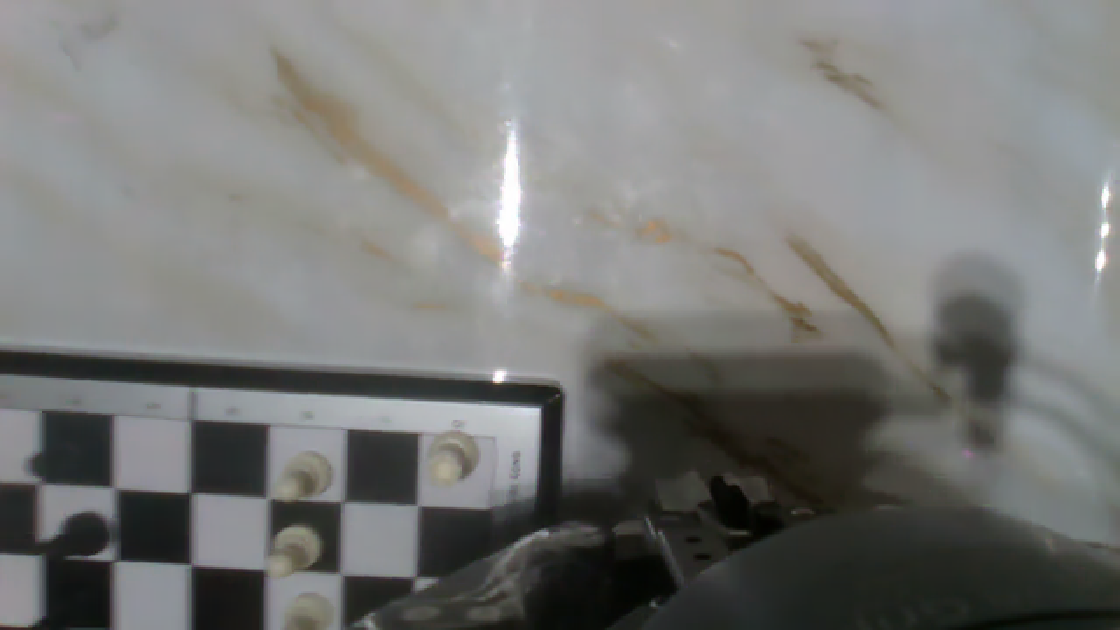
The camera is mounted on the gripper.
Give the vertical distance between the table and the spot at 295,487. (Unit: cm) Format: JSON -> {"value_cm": 1.5}
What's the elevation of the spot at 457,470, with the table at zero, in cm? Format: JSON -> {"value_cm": 1.7}
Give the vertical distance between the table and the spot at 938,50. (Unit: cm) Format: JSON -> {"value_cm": 0.0}
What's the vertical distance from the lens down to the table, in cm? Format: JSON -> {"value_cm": 25.2}
